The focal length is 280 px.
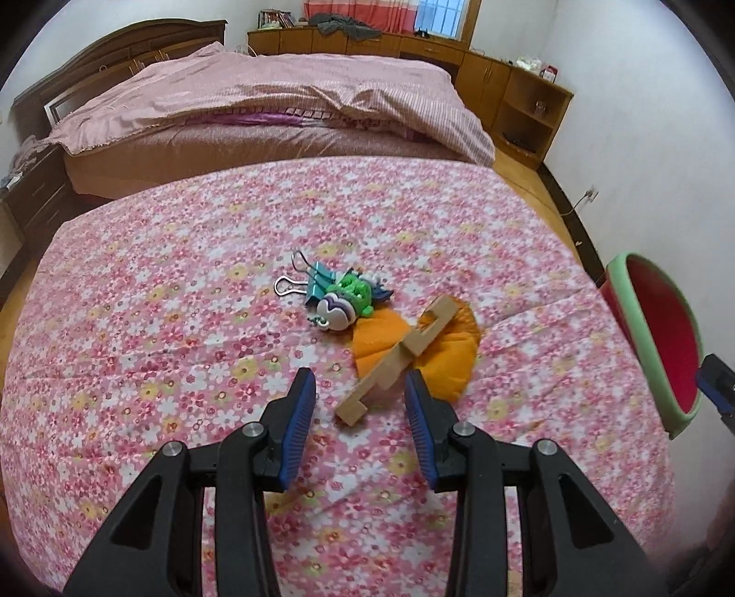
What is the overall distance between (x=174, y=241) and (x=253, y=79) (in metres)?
1.07

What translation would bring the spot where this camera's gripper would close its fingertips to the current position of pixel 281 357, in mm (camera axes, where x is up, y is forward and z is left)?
(8, 6, 41)

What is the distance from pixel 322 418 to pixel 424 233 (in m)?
0.15

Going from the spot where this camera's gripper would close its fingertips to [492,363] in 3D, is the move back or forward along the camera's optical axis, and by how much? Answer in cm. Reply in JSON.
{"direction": "forward", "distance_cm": 1.9}

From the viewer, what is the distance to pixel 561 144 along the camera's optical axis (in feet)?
4.84

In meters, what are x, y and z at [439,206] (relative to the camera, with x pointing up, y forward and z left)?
(0.088, 0.237, -0.067)

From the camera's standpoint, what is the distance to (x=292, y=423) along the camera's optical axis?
8.2 centimetres

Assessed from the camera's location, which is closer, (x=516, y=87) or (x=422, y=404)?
(x=422, y=404)

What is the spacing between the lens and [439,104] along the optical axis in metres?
0.53

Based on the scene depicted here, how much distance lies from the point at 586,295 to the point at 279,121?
731 millimetres

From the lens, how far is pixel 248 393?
125 mm

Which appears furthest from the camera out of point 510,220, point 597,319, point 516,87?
point 516,87

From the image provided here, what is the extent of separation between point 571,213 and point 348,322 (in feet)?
6.15

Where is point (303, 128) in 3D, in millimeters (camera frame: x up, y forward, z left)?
(435, 590, 150)

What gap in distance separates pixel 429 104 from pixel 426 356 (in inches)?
24.98

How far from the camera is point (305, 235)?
7.51 inches

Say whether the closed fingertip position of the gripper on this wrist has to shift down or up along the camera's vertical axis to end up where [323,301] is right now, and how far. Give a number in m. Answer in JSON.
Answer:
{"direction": "up", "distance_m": 0.036}

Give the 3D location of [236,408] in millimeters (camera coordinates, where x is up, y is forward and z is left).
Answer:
(-50, 119, 61)

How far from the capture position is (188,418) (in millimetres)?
111

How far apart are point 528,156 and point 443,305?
2.47 m

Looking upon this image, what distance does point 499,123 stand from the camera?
197.6cm

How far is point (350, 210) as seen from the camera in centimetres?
21.4

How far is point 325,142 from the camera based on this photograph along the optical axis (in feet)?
1.94

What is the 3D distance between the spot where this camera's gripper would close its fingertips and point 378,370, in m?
0.01

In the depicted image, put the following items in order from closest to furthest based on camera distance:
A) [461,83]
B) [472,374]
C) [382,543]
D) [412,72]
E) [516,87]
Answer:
[382,543] → [472,374] → [412,72] → [516,87] → [461,83]

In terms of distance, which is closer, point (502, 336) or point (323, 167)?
point (502, 336)

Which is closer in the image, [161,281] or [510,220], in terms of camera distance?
[161,281]
